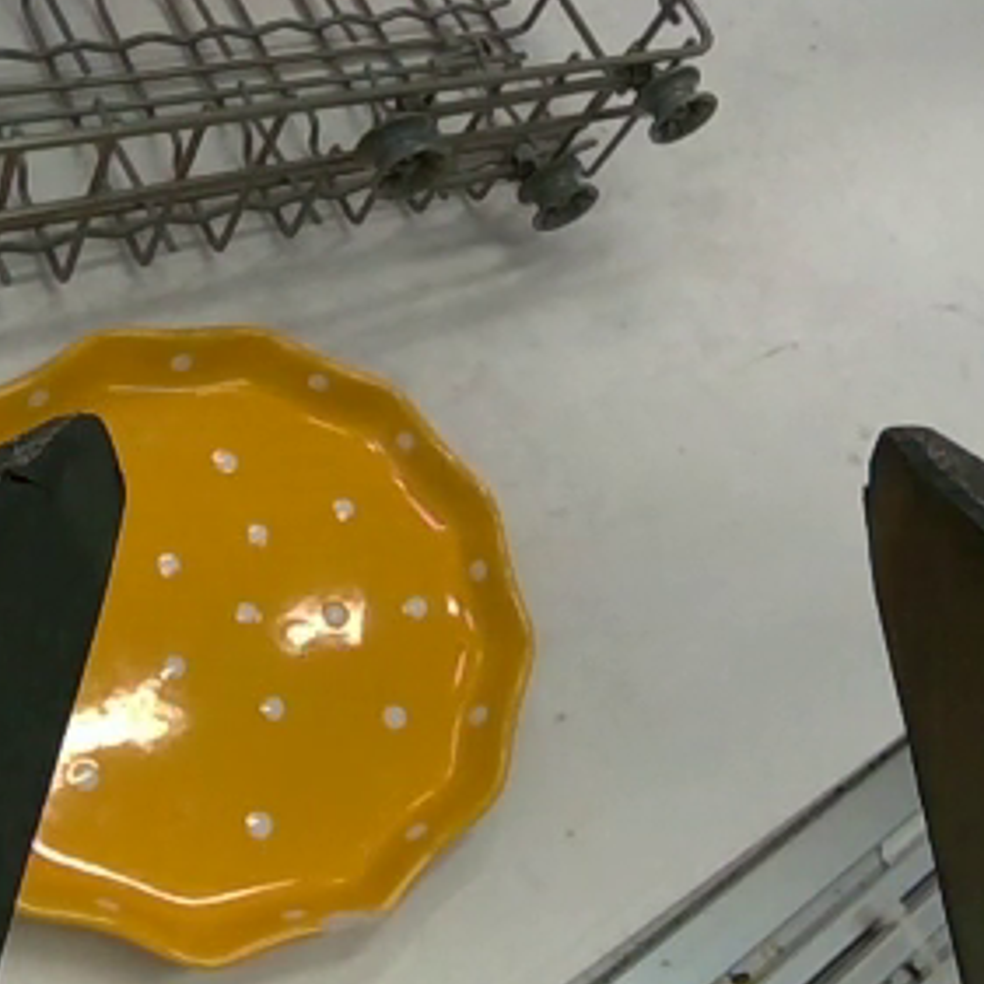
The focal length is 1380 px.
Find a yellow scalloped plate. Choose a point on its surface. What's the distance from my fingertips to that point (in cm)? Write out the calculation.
Where the fingertips would meet: at (484, 455), depth ≈ 14.9 cm
Yellow scalloped plate: at (306, 670), depth ≈ 42.4 cm
Forward = object depth − fingertip depth = 42.4 − 14.9 = 27.5 cm
Right of the fingertips ≈ -6.5 cm
Down from the fingertips ≈ 9.8 cm
Straight-line distance = √(forward² + right² + down²) = √(27.5² + (-6.5)² + 9.8²) = 29.9 cm
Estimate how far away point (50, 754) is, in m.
0.132
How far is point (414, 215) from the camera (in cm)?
55.3
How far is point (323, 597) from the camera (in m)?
0.439
